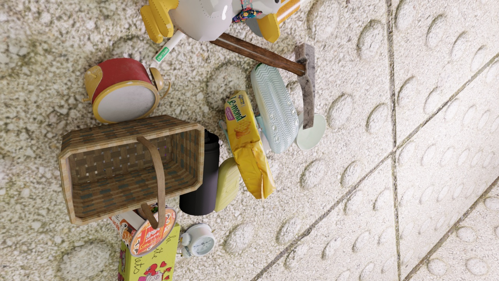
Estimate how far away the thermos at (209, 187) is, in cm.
81.7
